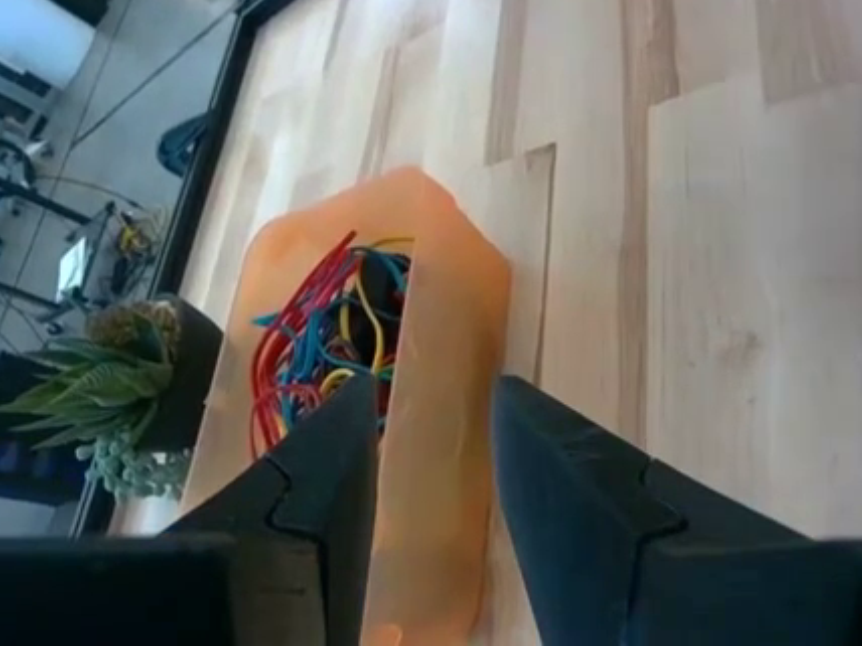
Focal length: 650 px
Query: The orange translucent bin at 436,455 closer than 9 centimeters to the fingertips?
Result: No.
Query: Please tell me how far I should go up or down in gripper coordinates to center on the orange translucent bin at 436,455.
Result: Down: 8.1 centimeters.
